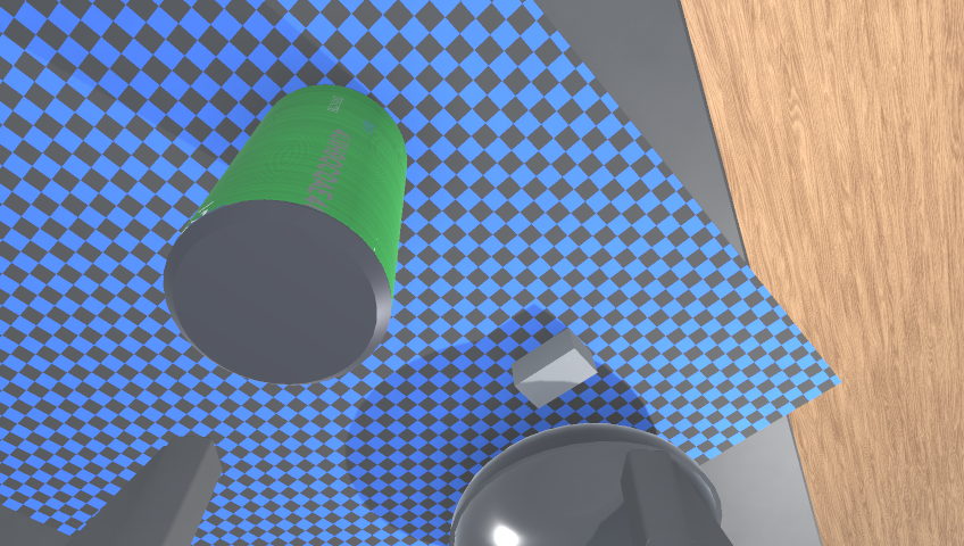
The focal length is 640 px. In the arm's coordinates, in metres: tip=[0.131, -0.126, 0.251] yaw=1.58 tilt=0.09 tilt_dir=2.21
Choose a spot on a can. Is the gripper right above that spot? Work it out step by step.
Can: at (296, 242)
Where the gripper would land: (430, 119)
Offset right in the image ≈ -0.036 m
Offset up in the image ≈ 0.004 m
Image right, in the arm's axes = (cos(yaw), sin(yaw)) = (cos(1.58), sin(1.58)) = (-0.009, 1.000)
Image up, in the arm's axes = (-sin(yaw), cos(yaw)) = (-1.000, -0.009)
Move = offset right × image right + offset up × image up = -0.036 × (-0.009, 1.000) + 0.004 × (-1.000, -0.009) = (-0.004, -0.036) m
Goal = tip + move = (0.131, -0.126) + (-0.004, -0.036) = (0.127, -0.162) m
Distance to move = √((-0.004)² + (-0.036)²) = 0.036 m
Lined up (within 0.02 m)? 0.036 ≥ 0.02, so no
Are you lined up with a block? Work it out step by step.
Block: at (553, 367)
Where the gripper would land: (430, 119)
Offset right in the image ≈ 0.064 m
Offset up in the image ≈ -0.130 m
Image right, in the arm's axes = (cos(yaw), sin(yaw)) = (cos(1.58), sin(1.58)) = (-0.009, 1.000)
Image up, in the arm's axes = (-sin(yaw), cos(yaw)) = (-1.000, -0.009)
Move = offset right × image right + offset up × image up = 0.064 × (-0.009, 1.000) + (-0.130) × (-1.000, -0.009) = (0.129, 0.065) m
Goal = tip + move = (0.131, -0.126) + (0.129, 0.065) = (0.260, -0.061) m
Distance to move = √(0.129² + 0.065²) = 0.144 m
Lined up (within 0.02 m)? 0.144 ≥ 0.02, so no
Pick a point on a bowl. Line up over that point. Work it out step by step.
Bowl: at (563, 489)
Where the gripper would land: (430, 119)
Offset right in the image ≈ 0.084 m
Offset up in the image ≈ -0.245 m
Image right, in the arm's axes = (cos(yaw), sin(yaw)) = (cos(1.58), sin(1.58)) = (-0.009, 1.000)
Image up, in the arm's axes = (-sin(yaw), cos(yaw)) = (-1.000, -0.009)
Move = offset right × image right + offset up × image up = 0.084 × (-0.009, 1.000) + (-0.245) × (-1.000, -0.009) = (0.244, 0.086) m
Goal = tip + move = (0.131, -0.126) + (0.244, 0.086) = (0.375, -0.040) m
Distance to move = √(0.244² + 0.086²) = 0.259 m
Lined up before the move (within 0.02 m)? 0.259 ≥ 0.02, so no
